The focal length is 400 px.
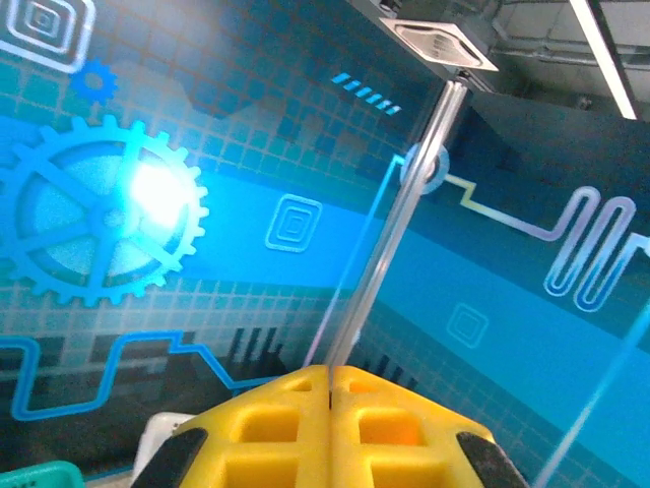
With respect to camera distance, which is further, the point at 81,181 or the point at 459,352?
the point at 459,352

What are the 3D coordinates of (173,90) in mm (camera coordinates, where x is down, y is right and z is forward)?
(-212, -211, 546)

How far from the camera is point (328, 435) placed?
0.209 ft

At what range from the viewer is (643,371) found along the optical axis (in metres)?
0.61

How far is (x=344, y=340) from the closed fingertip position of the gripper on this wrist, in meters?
0.95

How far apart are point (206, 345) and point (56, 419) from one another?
26.2cm

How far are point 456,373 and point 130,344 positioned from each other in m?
0.63

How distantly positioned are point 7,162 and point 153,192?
17.5 cm

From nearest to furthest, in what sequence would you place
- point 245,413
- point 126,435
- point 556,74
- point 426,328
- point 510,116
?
point 245,413 < point 126,435 < point 510,116 < point 426,328 < point 556,74

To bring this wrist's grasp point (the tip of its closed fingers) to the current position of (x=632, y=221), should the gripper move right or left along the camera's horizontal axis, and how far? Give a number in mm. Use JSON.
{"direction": "right", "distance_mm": 498}

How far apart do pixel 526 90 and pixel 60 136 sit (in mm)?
5222

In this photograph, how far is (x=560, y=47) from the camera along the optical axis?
3.21 metres

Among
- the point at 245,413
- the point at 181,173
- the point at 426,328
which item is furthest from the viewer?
the point at 426,328

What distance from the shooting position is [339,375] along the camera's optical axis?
8.4 centimetres

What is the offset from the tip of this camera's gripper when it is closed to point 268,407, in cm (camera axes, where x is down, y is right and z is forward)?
(-0.5, -1.1, -2.2)

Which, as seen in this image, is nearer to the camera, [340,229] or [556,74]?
[340,229]

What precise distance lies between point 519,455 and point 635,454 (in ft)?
0.58

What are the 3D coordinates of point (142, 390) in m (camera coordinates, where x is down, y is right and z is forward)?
(0.271, -0.336, 0.723)

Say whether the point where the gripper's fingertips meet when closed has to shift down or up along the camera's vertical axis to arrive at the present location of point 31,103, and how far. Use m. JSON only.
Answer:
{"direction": "up", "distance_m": 0.198}

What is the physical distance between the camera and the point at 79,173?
51.6 centimetres

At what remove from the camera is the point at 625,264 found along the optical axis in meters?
0.64

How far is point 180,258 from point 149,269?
5.1 centimetres

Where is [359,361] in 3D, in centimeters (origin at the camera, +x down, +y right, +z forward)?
(29.8, 8.6, 100.0)

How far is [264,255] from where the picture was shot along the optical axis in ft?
2.53

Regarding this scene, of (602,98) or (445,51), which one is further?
(602,98)

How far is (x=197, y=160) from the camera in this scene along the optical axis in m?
0.61

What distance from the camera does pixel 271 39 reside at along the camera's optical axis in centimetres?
60.0
